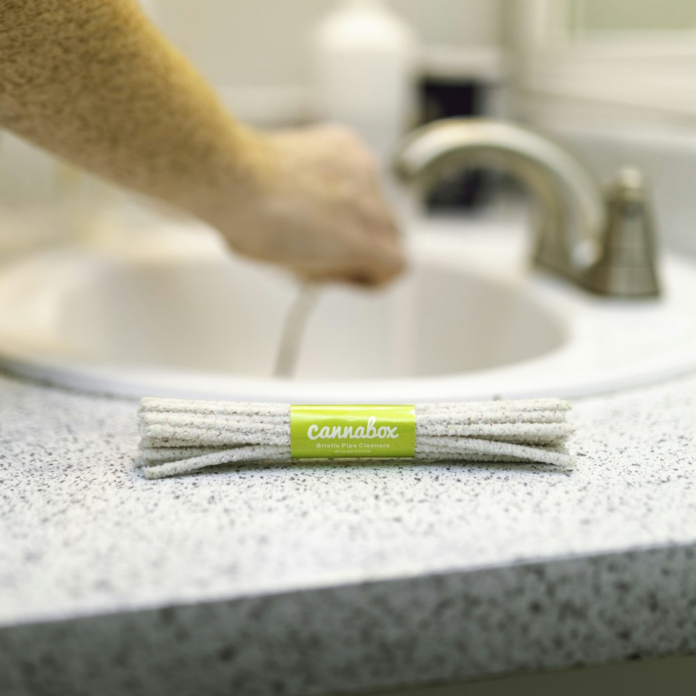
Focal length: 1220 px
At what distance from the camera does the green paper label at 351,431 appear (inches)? 18.6 in
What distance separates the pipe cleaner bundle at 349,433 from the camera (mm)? 471 mm
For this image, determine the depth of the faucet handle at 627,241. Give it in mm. 661 mm
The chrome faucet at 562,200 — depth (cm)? 71.0 cm
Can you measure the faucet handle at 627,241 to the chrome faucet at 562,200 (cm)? 6.3 cm
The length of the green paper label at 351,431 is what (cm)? 4.8 cm
